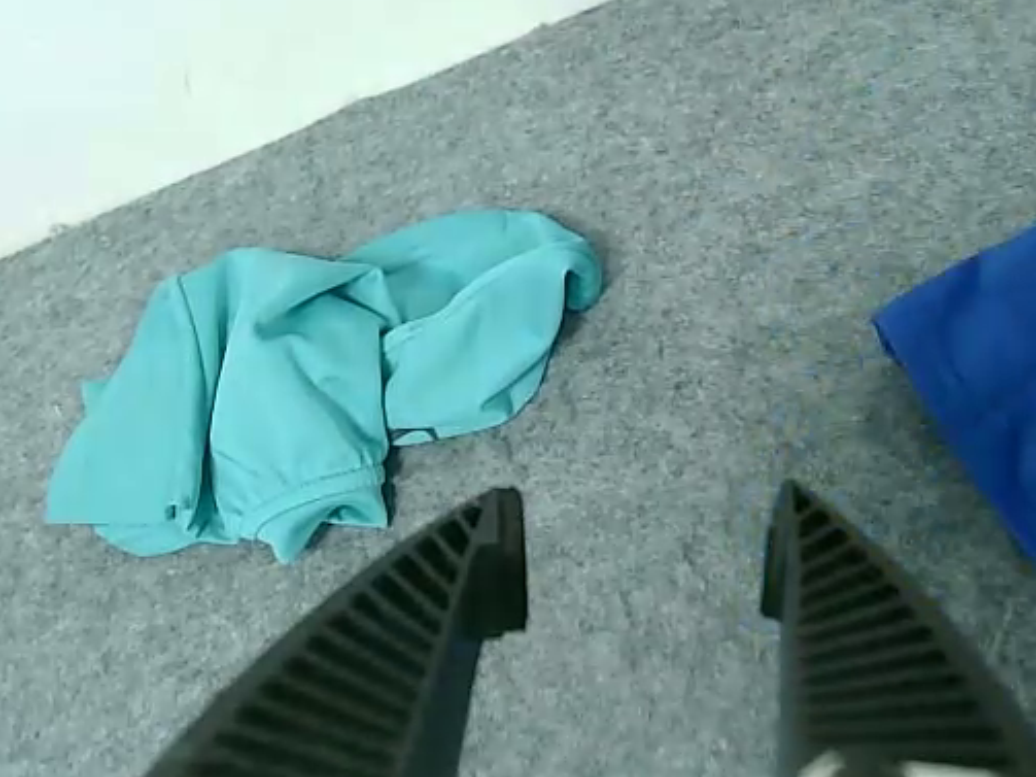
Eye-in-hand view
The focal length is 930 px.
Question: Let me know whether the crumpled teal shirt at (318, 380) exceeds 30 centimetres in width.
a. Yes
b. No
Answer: b.

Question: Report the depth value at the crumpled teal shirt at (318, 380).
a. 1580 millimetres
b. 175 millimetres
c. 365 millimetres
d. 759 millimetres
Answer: c.

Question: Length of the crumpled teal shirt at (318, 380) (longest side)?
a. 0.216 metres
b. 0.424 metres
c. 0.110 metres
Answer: a.

